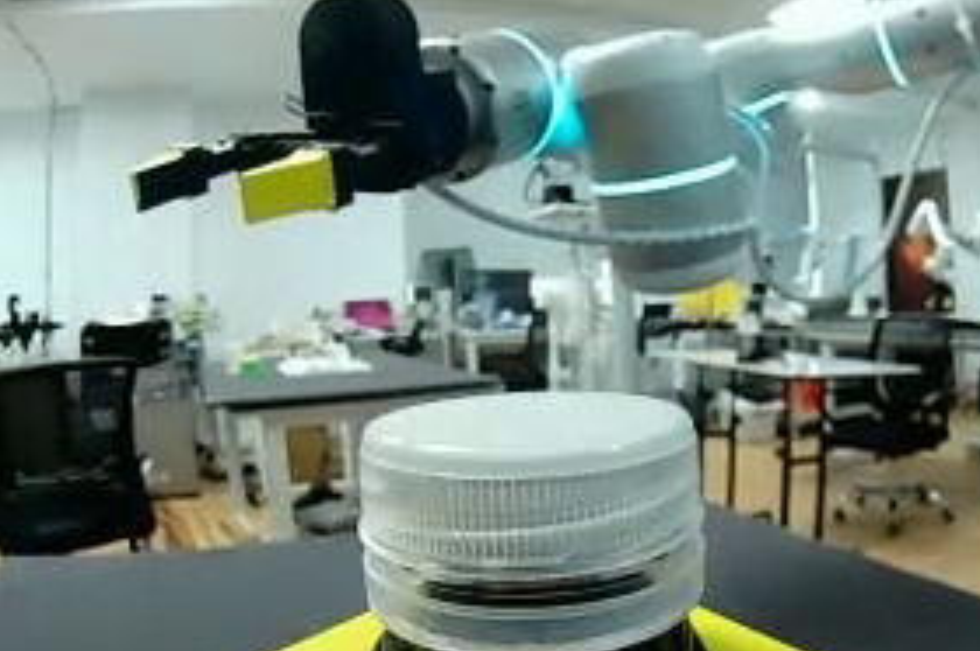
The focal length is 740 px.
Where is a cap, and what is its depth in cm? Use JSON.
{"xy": [530, 509], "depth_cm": 8.3}
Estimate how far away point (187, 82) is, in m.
3.214
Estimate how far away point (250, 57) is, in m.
3.053
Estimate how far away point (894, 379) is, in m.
2.924
